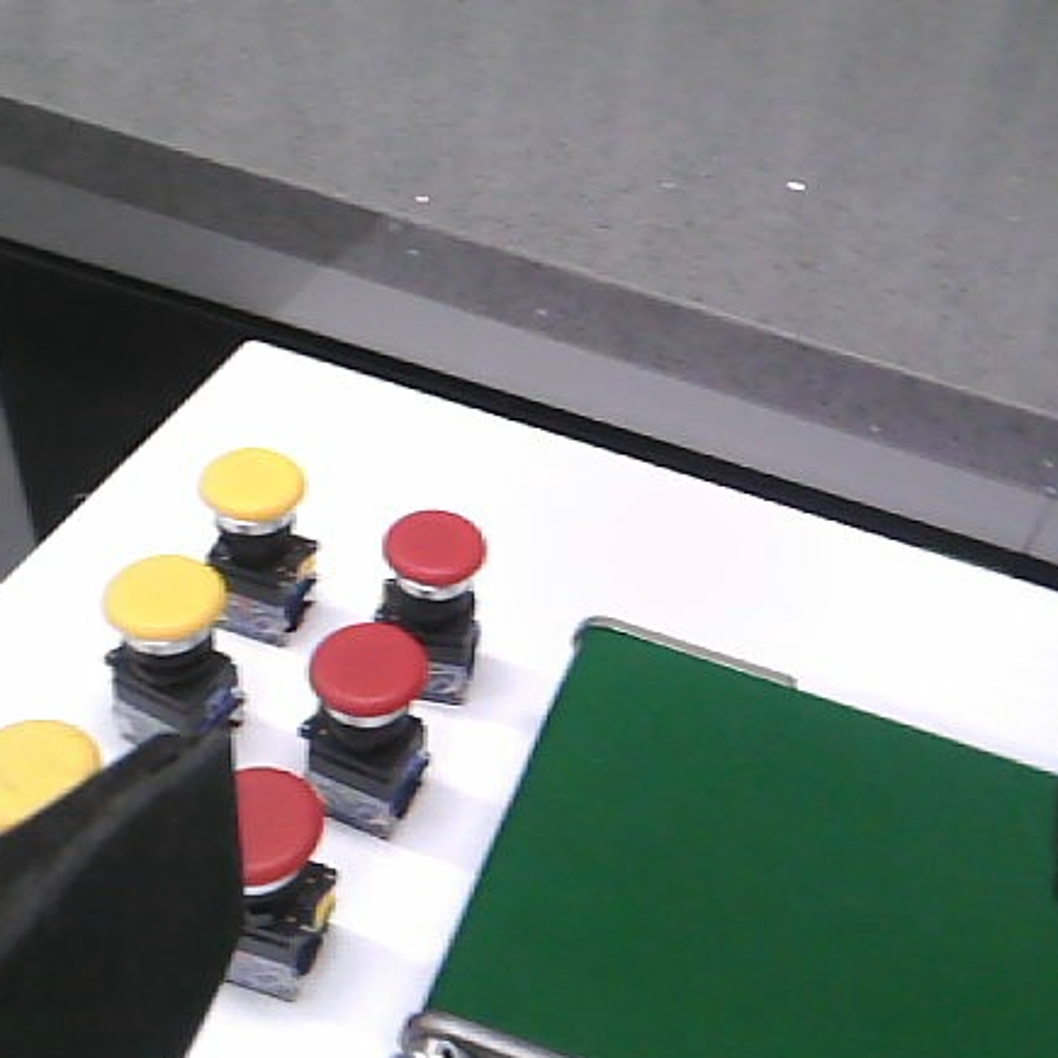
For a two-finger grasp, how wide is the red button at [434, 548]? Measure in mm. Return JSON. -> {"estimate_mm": 36}
